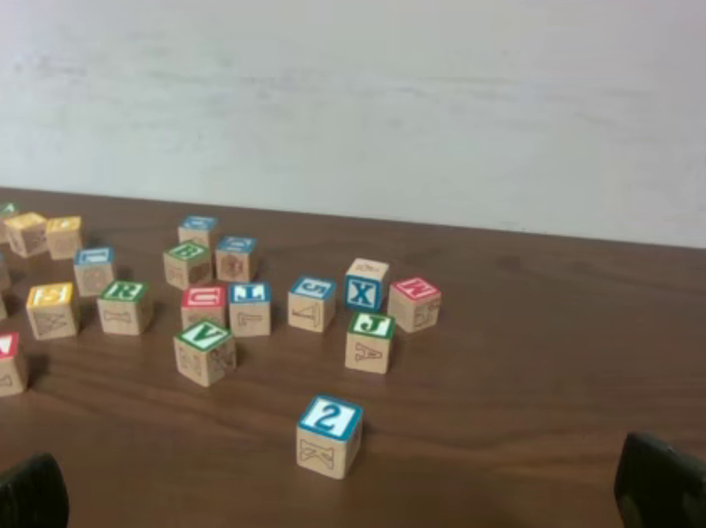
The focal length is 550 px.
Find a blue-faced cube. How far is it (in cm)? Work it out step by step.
Pixel: (311, 297)
Endpoints: (311, 279), (311, 331)
Size in pixels = 331 - 279 = 52 px
True size ≈ 4.0 cm
Distance from the camera = focal length × true size / size in pixels = 550 × 4.0 / 52 = 42.3 cm
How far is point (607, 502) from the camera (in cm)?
29.8
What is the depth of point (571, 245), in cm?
58.0
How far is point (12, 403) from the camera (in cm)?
34.8
